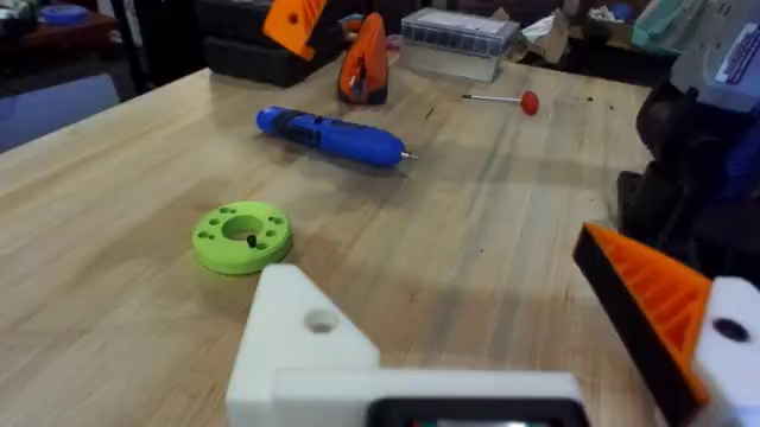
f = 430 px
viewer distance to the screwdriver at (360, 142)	52.2 centimetres
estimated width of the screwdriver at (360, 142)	4.1 centimetres
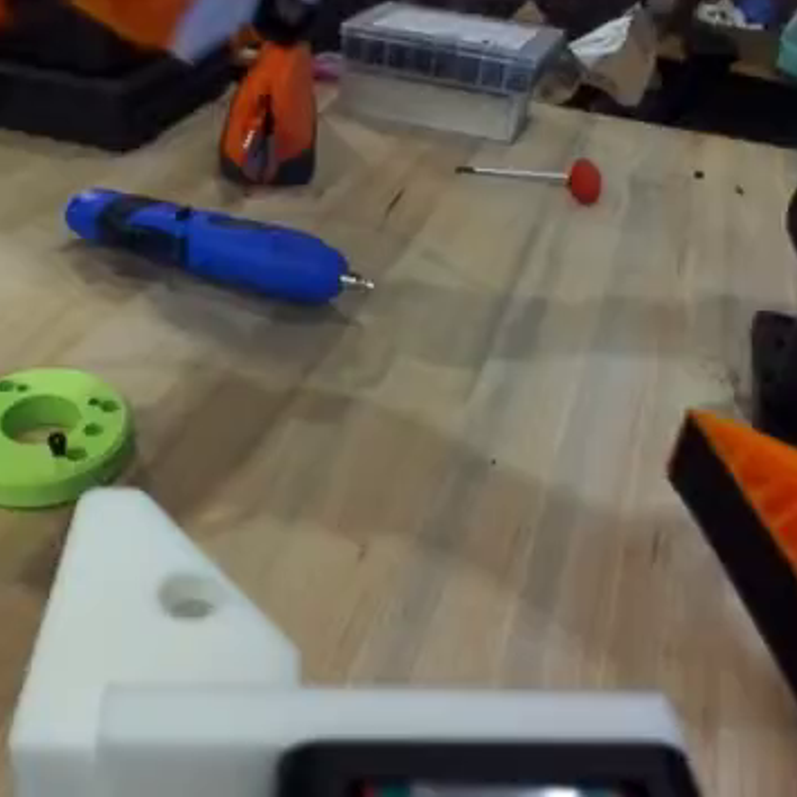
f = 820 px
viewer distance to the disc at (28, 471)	37.7 centimetres
